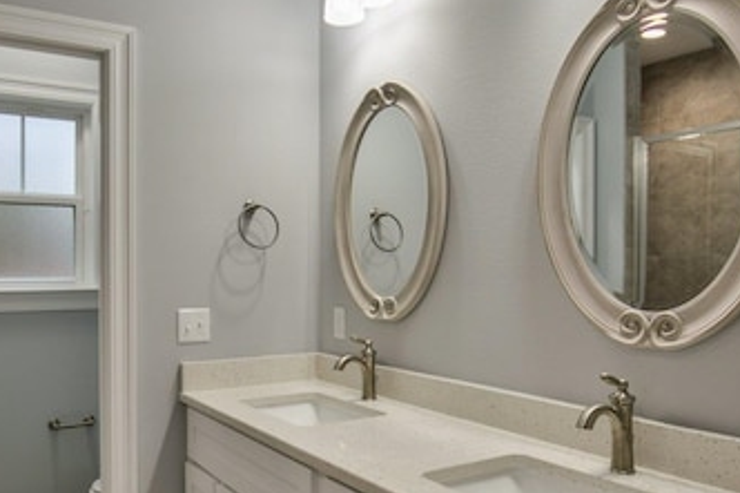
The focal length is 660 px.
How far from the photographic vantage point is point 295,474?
1.59 m

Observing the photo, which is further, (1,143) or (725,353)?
(1,143)

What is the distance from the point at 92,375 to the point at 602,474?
2.46 metres

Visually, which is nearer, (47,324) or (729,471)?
(729,471)

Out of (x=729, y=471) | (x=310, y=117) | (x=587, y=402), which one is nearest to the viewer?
(x=729, y=471)

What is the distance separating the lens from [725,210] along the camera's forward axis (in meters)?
1.37

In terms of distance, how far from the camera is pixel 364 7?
7.16ft

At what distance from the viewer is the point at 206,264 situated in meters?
2.32

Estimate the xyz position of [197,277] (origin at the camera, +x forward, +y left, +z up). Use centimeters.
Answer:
(230, 62, -11)

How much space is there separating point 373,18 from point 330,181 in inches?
23.4

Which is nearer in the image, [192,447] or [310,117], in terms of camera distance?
[192,447]

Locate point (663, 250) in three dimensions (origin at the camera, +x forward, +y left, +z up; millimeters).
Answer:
(1475, -618, -14)

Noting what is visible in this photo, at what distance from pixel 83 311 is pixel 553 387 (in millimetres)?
2291

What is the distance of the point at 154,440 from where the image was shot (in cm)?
220

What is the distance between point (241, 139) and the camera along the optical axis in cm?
241

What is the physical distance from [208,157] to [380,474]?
1403 mm

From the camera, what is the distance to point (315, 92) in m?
2.60

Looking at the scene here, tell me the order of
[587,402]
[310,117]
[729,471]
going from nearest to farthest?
[729,471], [587,402], [310,117]

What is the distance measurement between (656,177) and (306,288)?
139 centimetres

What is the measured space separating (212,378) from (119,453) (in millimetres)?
402

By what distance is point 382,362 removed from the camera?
2.23 m

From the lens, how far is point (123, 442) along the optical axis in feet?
6.97

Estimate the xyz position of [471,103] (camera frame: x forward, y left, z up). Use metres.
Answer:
(1.95, -0.28, 0.41)
